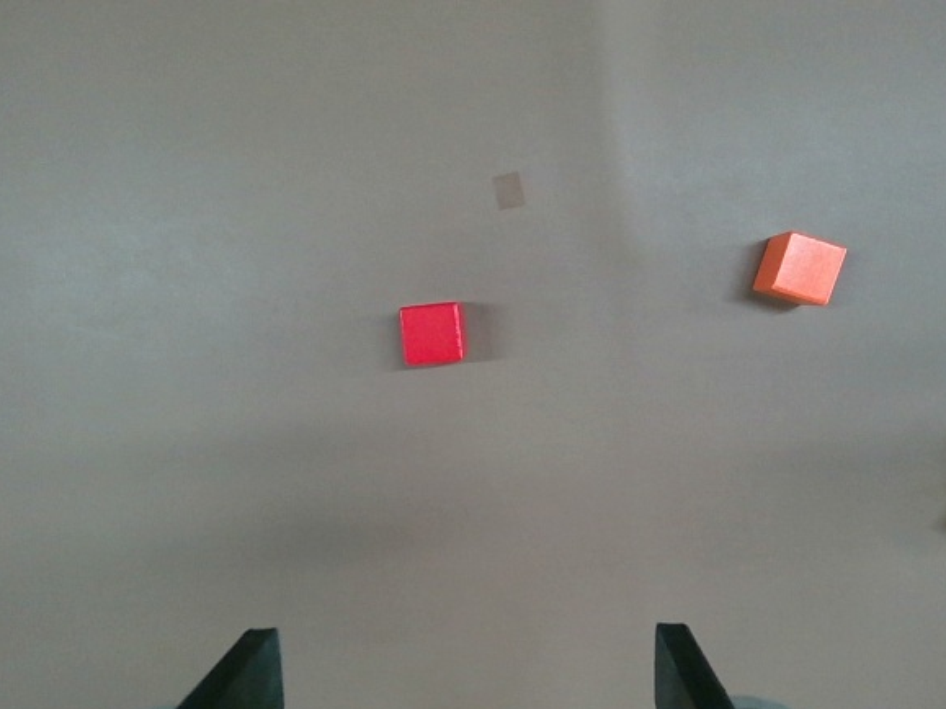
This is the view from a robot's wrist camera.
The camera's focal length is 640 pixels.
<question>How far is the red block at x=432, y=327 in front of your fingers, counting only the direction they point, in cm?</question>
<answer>37.4 cm</answer>
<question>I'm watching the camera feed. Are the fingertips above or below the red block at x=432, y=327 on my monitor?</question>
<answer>Below</answer>
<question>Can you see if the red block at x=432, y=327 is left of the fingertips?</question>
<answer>Yes</answer>
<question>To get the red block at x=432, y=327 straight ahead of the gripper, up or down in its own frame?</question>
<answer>Up</answer>
